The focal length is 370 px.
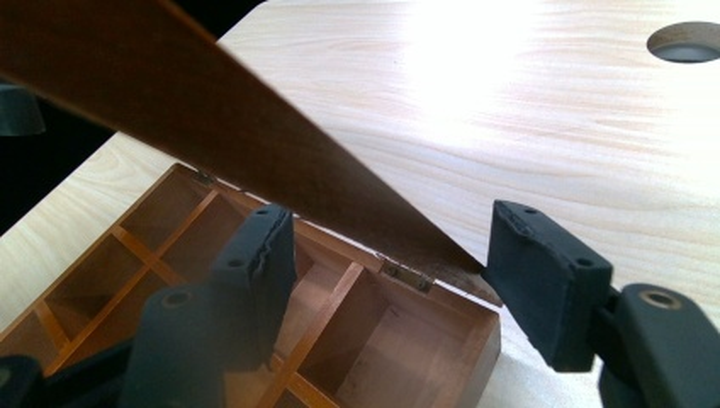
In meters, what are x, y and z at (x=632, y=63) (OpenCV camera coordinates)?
(0.200, -0.103, 0.267)

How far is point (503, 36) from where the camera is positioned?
0.33m

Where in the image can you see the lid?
(236, 145)

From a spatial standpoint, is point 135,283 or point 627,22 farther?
point 627,22

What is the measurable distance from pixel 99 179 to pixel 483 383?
17.57 inches

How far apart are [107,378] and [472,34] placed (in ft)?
1.24

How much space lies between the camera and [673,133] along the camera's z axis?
22.4cm

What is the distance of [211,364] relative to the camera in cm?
5.3

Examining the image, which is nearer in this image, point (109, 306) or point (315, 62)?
point (109, 306)

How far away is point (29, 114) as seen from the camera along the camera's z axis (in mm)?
175

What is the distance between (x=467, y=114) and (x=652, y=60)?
0.13 meters

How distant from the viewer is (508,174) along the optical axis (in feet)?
0.80

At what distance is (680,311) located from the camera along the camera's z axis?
0.06 meters

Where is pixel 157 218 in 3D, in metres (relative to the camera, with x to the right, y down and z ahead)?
(-0.153, 0.010, 0.279)

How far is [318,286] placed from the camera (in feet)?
0.79

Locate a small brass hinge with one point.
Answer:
[405,274]

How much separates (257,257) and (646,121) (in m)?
0.27

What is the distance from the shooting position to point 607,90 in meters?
0.26

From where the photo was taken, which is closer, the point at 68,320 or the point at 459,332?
the point at 459,332
